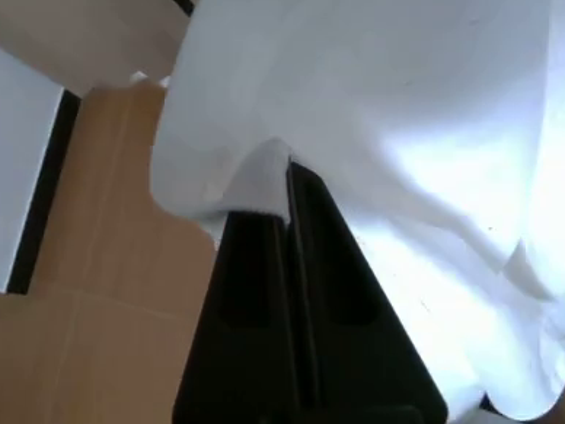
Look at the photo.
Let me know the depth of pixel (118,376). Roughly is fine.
148 cm
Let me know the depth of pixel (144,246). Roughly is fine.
160 cm
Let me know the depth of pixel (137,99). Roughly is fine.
173 cm
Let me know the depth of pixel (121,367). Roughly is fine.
149 cm
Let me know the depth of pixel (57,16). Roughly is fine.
124 cm
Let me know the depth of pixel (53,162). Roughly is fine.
167 cm
